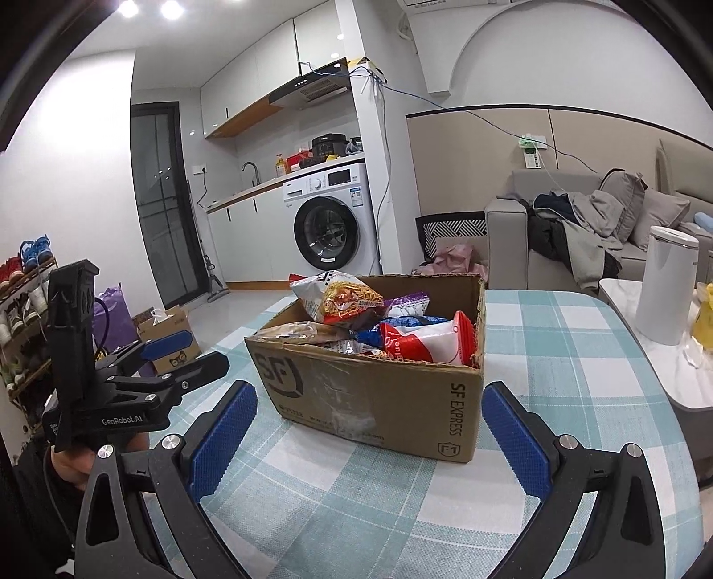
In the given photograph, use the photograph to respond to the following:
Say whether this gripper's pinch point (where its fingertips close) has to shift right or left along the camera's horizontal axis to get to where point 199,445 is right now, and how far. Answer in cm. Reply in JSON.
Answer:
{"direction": "left", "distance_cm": 5.2}

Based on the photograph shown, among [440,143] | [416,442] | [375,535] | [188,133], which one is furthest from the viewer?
[188,133]

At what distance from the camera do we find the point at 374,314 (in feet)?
0.843

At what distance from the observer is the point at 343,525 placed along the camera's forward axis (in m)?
0.152

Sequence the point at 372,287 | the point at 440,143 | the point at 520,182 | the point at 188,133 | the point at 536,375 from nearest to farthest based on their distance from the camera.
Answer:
1. the point at 536,375
2. the point at 372,287
3. the point at 520,182
4. the point at 440,143
5. the point at 188,133

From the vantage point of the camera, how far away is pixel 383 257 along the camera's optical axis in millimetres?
1655

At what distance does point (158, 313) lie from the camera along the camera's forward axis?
1187 mm

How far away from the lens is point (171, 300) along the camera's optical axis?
2084 mm

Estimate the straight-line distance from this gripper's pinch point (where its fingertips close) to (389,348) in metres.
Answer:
0.055

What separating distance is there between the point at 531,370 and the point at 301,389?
0.248 meters

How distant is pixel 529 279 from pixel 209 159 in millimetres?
2926

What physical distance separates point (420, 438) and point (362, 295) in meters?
0.137

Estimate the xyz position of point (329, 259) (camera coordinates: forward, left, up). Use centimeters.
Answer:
(170.9, 25.5, 31.4)

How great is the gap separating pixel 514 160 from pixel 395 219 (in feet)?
3.129

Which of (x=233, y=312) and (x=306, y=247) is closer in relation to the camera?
(x=306, y=247)

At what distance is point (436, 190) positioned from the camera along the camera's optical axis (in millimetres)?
1815

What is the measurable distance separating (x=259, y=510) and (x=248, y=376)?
8.68 inches

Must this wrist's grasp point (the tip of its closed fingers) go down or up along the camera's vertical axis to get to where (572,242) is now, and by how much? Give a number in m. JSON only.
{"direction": "up", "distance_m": 0.322}

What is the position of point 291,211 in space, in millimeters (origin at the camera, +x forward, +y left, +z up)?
(1708, 524, 656)

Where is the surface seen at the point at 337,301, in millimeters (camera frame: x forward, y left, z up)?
(243, 29, 7)

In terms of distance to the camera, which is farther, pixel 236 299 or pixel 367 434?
pixel 236 299

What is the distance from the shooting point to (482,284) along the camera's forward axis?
247mm

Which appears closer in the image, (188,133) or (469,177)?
(469,177)

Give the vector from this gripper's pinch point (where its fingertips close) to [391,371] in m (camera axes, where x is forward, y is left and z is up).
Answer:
(0.038, -0.013, -0.003)

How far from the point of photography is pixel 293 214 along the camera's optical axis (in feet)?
5.622

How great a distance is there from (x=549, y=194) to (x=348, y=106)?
1.640m

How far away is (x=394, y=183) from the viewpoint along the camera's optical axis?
1.501 metres
